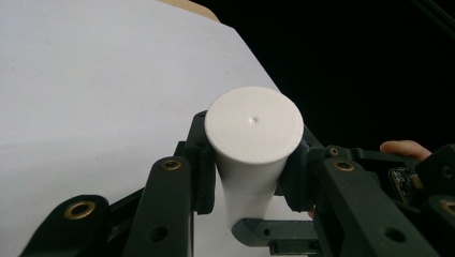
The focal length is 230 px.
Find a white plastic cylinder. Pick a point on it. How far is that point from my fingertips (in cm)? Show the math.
Where the fingertips would meet: at (248, 132), depth ≈ 11.2 cm
White plastic cylinder: at (253, 117), depth ≈ 8.5 cm
Forward = object depth - fingertip depth = 8.5 - 11.2 = -2.7 cm
Right of the fingertips ≈ 0.0 cm
Down from the fingertips ≈ -0.6 cm
Straight-line distance = √(forward² + right² + down²) = √((-2.7)² + 0.0² + (-0.6)²) = 2.8 cm
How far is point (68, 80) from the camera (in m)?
0.215
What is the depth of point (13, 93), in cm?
17.9
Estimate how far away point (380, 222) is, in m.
0.053
